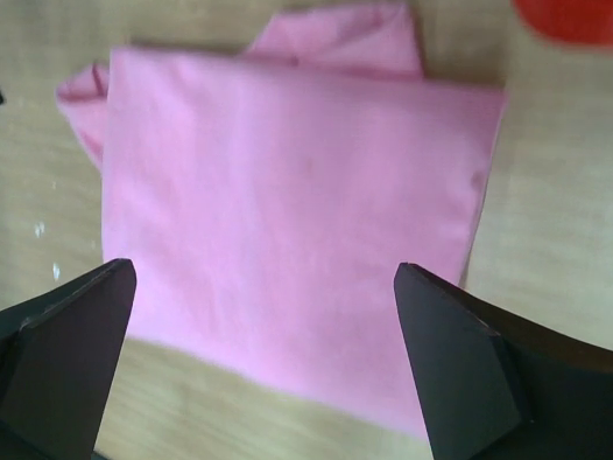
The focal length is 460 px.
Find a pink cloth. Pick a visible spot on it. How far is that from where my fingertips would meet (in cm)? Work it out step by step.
Where the fingertips would meet: at (261, 267), depth ≈ 14.9 cm
Pink cloth: at (274, 176), depth ≈ 23.3 cm
Forward = object depth - fingertip depth = 23.3 - 14.9 = 8.4 cm
Right of the fingertips ≈ 0.5 cm
Down from the fingertips ≈ -3.6 cm
Total distance = √(forward² + right² + down²) = √(8.4² + 0.5² + (-3.6)²) = 9.2 cm
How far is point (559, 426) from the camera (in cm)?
6.5
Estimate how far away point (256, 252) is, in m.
0.25
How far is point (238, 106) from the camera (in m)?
0.24
